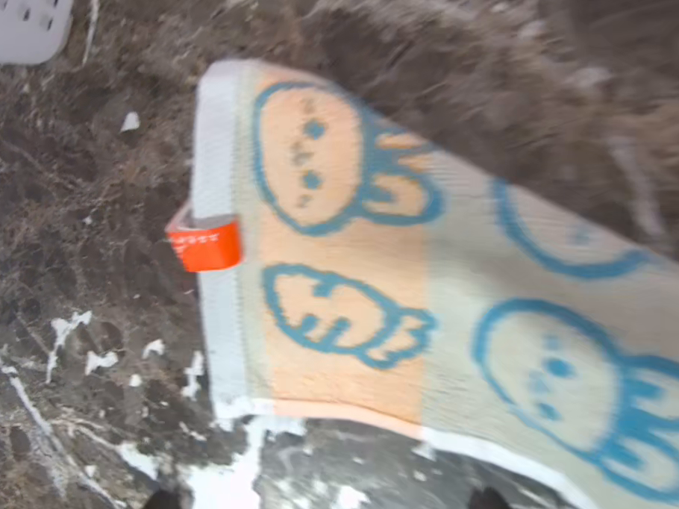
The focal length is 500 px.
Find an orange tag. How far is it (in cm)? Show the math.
Location: (207, 247)
Edges: (167, 240), (239, 231)
Span in the image = √((239 - 167)² + (240 - 231)²) = 73 px
Real span ≈ 2.6 cm
Distance = focal length · real span / span in the image = 500 · 2.6 / 73 = 17.8 cm
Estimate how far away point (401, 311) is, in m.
0.176
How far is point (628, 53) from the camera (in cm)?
16.3
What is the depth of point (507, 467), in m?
0.173
